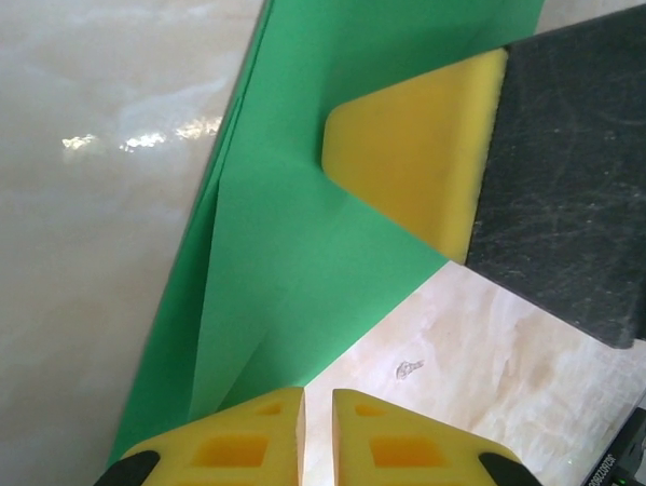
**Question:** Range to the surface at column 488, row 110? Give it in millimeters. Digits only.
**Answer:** 63

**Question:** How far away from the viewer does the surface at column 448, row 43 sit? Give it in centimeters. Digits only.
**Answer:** 11.8

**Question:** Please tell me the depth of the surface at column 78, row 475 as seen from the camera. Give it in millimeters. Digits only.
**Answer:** 77

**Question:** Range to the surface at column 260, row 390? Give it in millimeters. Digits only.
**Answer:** 100

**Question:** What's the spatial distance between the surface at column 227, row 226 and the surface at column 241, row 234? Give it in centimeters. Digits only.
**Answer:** 0.4

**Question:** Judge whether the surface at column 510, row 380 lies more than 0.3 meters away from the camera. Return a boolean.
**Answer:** false

